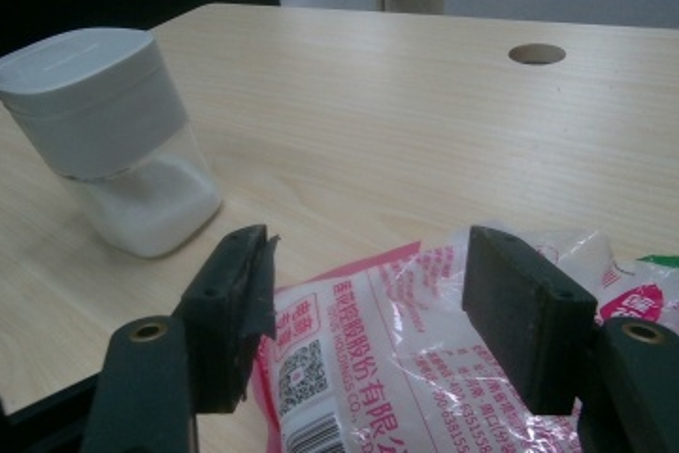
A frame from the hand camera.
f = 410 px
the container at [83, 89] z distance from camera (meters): 0.188
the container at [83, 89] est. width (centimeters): 7.8
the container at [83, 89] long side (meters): 0.138
